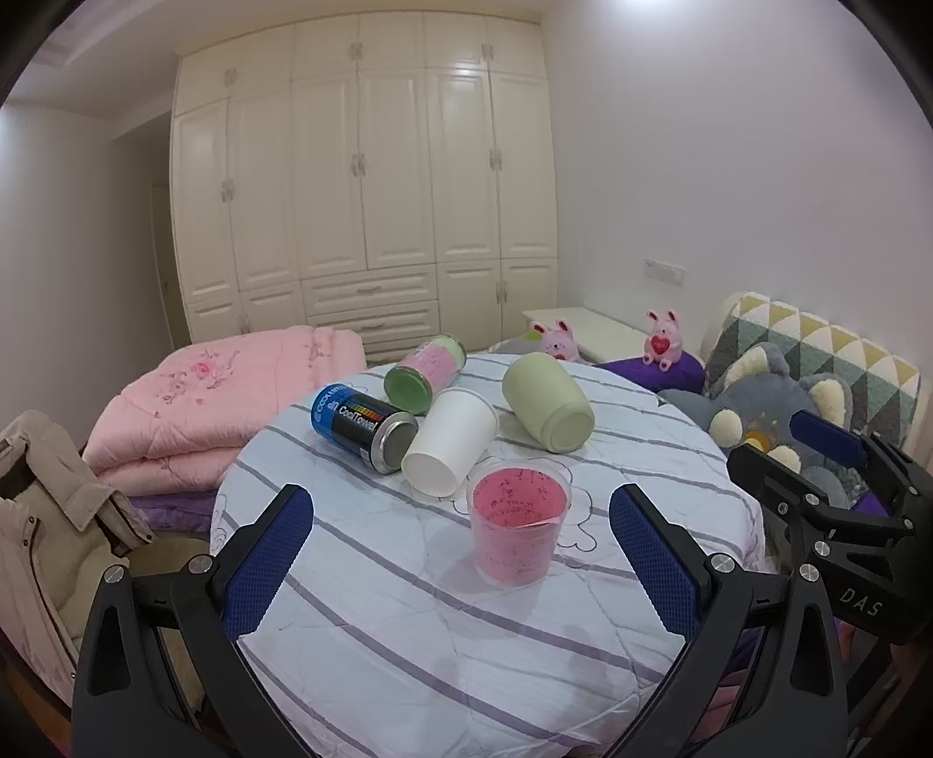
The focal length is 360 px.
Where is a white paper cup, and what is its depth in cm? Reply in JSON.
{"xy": [452, 441], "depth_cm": 29.6}
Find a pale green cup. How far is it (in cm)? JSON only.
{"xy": [549, 411], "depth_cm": 33.4}
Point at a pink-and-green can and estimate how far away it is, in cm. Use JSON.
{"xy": [426, 376], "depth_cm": 41.7}
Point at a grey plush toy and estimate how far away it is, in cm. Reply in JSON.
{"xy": [753, 409], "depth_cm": 60.9}
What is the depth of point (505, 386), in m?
0.408
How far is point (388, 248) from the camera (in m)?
1.891
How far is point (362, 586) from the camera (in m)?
0.215
